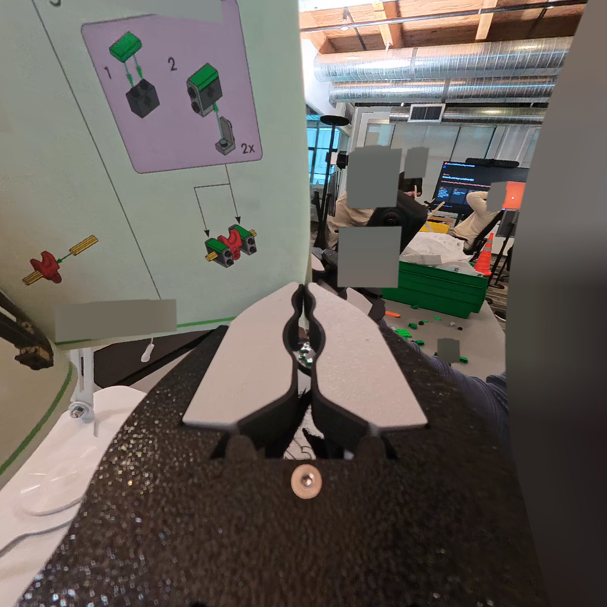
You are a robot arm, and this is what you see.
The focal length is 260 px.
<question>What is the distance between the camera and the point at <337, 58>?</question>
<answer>166.6 inches</answer>
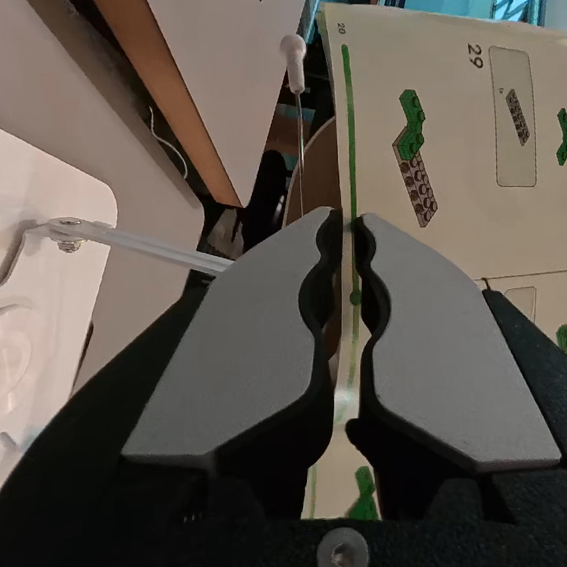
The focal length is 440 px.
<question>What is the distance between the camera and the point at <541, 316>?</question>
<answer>6.8 inches</answer>
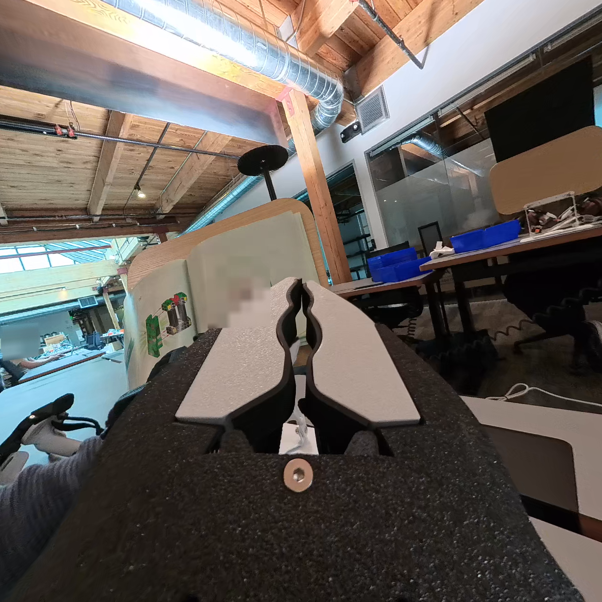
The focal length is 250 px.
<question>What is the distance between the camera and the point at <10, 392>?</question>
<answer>59.1 inches</answer>
